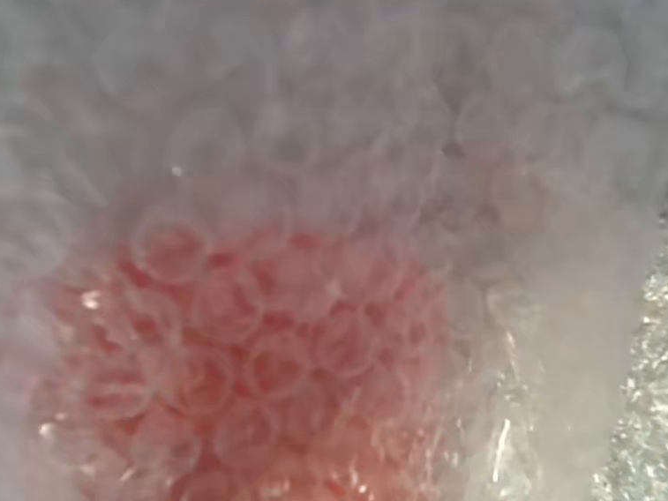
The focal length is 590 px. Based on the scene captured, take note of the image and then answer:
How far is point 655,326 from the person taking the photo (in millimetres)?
124

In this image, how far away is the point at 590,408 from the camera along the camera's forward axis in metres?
0.138

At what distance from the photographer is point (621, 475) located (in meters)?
0.138

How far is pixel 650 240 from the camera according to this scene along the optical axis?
11.9 cm
